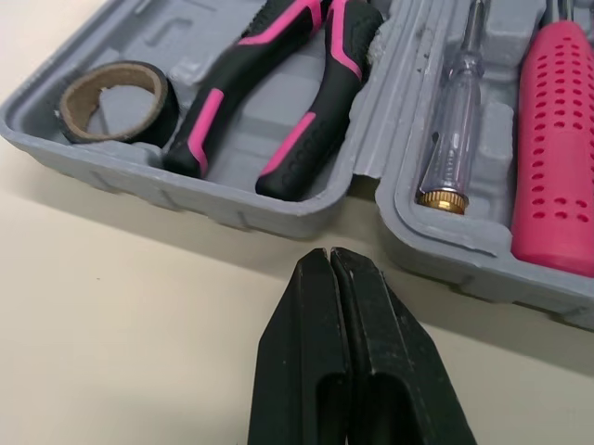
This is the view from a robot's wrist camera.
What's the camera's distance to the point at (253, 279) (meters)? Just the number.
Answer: 0.104
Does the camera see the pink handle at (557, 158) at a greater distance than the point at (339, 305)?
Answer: yes
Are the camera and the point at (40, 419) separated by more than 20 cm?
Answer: no
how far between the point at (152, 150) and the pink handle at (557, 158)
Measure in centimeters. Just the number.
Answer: 11.5
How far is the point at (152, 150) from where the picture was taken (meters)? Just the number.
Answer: 0.111
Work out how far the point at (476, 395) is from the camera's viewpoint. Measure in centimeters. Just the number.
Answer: 8.6
